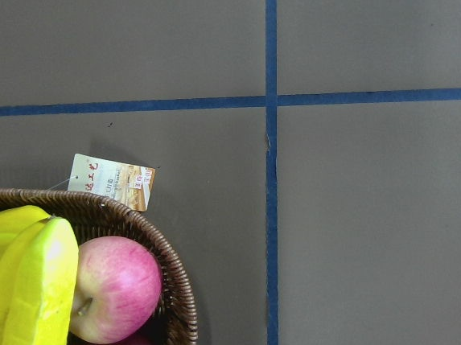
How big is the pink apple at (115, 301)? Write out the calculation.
Physical size ≈ 8.0 cm
Opposite edges: (111, 342), (124, 237)
Size in the image = √((124 - 111)² + (342 - 237)²) = 106 px
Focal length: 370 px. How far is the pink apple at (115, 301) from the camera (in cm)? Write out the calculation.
Depth = focal length × physical size / size in the image = 370 × 8.0 / 106 = 27.9 cm
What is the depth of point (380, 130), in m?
0.326
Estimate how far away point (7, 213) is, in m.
0.327
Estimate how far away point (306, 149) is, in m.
0.336
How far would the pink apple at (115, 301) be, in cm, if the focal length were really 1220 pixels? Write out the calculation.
Depth = focal length × physical size / size in the image = 1220 × 8.0 / 106 = 92.1 cm
